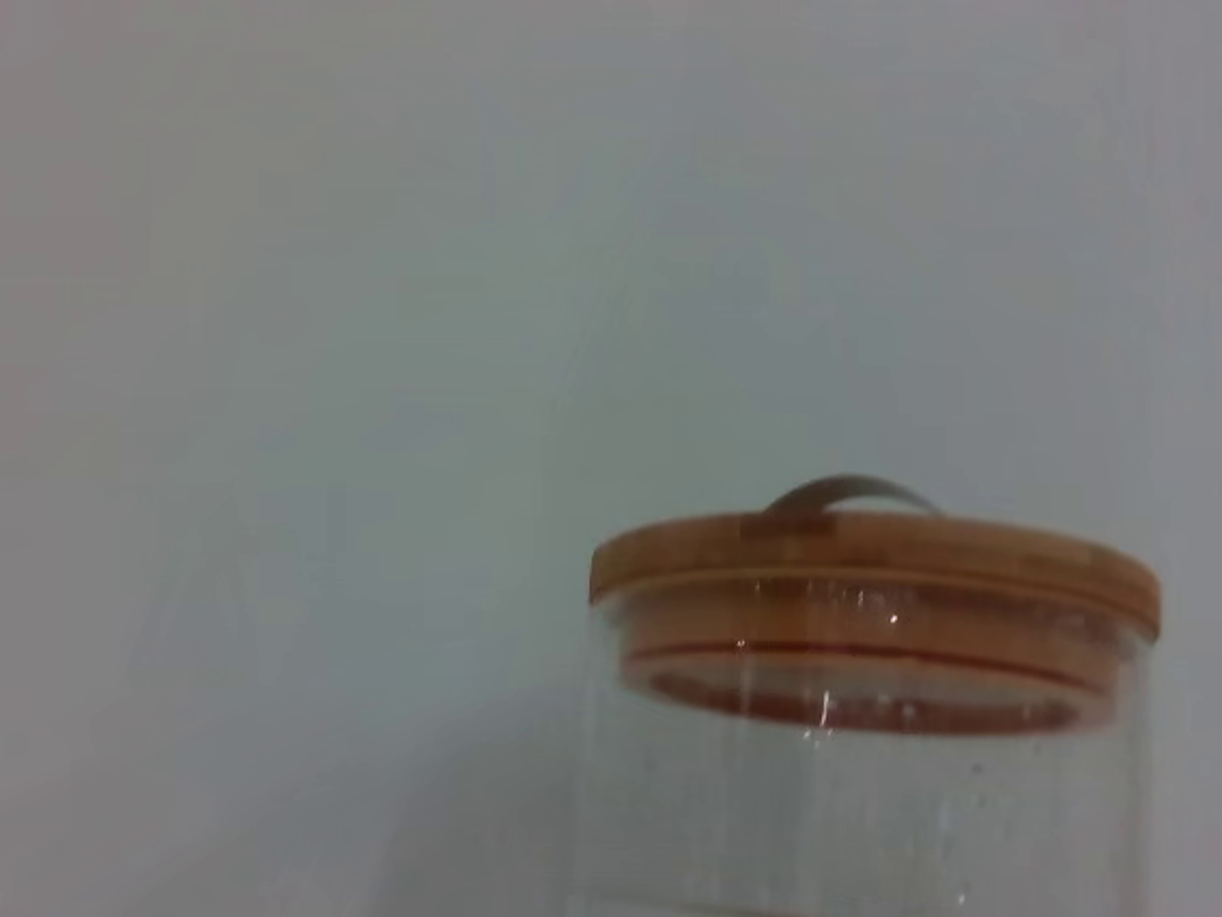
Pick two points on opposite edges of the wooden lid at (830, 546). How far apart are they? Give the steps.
Real size ~ 12.2 cm
Opposite edges: (628, 532), (1147, 568)
Apparent size = sqrt((1147 - 628)**2 + (568 - 532)**2) = 520 px
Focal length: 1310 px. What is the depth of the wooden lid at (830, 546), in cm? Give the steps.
Distance = focal length * real size / apparent size = 1310 * 12.2 / 520 = 30.7 cm
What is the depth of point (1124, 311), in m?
0.519
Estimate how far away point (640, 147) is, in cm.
49.9
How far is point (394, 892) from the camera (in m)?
0.425
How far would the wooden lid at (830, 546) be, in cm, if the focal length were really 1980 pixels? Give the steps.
Distance = focal length * real size / apparent size = 1980 * 12.2 / 520 = 46.5 cm
